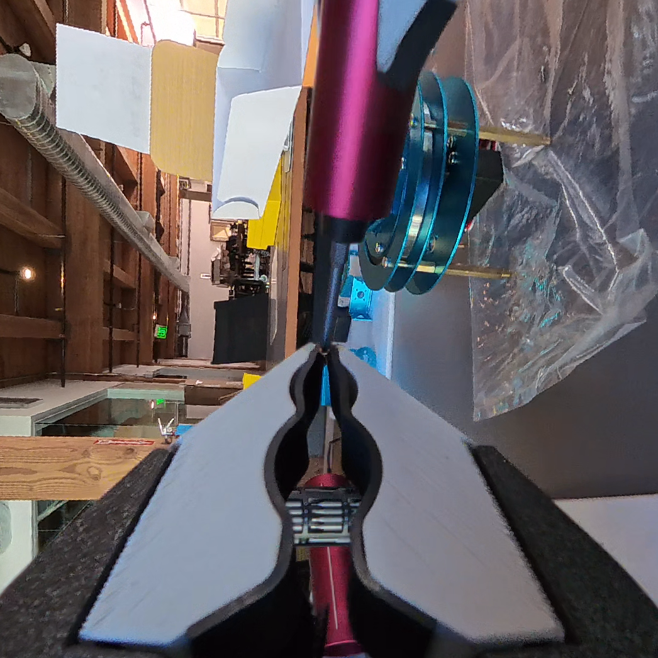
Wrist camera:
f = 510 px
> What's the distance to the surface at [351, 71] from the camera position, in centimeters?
Roughly 9.8 centimeters from the viewpoint.
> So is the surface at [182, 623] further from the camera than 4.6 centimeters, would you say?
Yep.
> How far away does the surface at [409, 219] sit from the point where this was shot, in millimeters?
Roughly 263 millimeters.
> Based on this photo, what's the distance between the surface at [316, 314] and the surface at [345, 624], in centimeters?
My estimate is 36.4 centimeters.
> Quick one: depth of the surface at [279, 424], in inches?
3.9 inches, roughly.
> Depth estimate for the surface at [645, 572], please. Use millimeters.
It's about 184 millimeters away.
